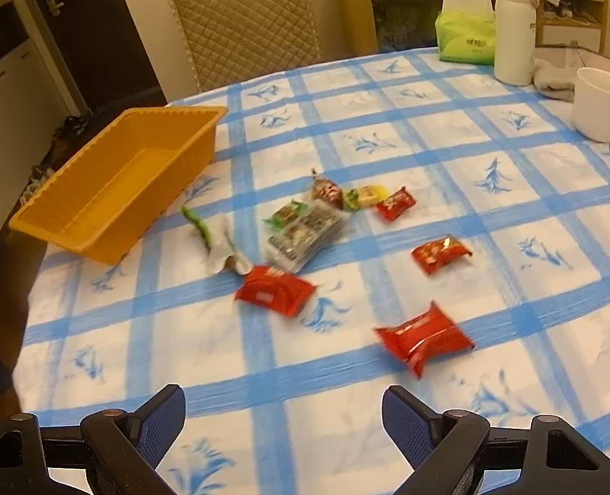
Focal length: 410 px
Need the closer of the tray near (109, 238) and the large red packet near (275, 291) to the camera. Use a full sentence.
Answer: Measured from the camera, the closer of the tray near (109, 238) and the large red packet near (275, 291) is the large red packet.
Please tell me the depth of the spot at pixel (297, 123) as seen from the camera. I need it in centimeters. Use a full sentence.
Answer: The camera sees the spot at pixel (297, 123) at a depth of 58.5 centimeters.
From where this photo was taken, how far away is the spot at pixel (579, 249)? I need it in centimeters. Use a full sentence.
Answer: The spot at pixel (579, 249) lies at roughly 34.4 centimeters from the camera.
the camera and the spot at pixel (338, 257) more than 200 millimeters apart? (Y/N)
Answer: Y.
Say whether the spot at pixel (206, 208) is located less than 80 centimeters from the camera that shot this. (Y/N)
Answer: Y.
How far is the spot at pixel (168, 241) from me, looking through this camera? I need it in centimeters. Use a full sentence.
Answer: In camera coordinates, the spot at pixel (168, 241) has a depth of 45.5 centimeters.
